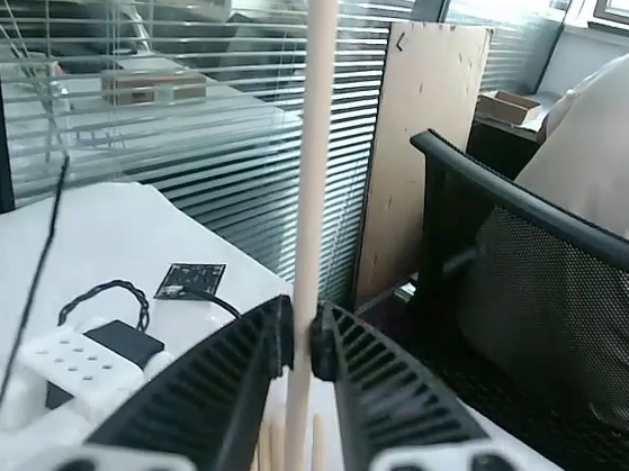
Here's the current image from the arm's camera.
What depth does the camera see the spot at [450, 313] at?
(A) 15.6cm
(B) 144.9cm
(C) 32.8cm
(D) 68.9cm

D

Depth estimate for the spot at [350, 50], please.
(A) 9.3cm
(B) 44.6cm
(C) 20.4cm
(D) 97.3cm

D

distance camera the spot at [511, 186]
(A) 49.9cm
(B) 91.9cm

A

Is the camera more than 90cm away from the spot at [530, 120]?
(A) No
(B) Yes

B

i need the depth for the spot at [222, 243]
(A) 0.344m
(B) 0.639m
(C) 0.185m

B

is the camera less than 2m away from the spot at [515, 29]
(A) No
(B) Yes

B

